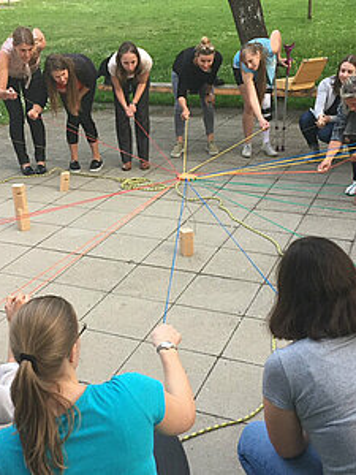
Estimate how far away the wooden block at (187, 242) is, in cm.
451.2
